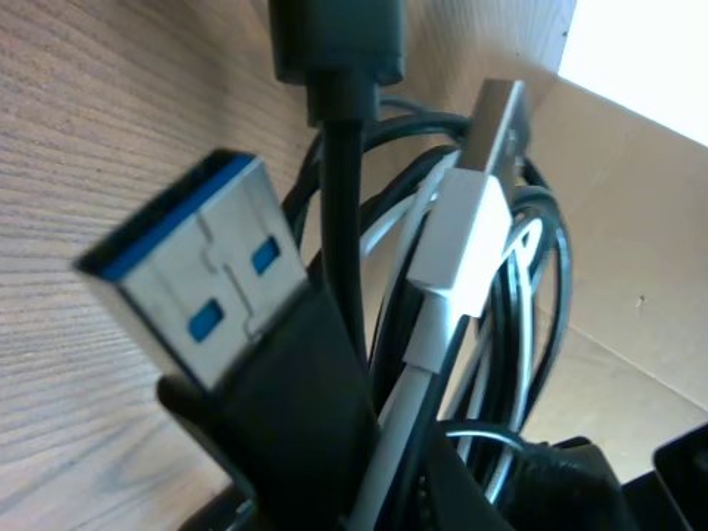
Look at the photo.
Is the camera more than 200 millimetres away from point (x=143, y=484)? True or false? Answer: true
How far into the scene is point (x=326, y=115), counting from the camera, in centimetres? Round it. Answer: 8 centimetres
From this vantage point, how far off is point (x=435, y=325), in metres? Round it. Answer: 0.08 metres
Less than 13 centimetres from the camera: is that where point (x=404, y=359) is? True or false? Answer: true
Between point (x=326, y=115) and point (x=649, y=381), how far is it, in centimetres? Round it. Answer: 95 centimetres
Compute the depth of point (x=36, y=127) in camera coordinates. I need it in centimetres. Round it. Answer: 12 centimetres
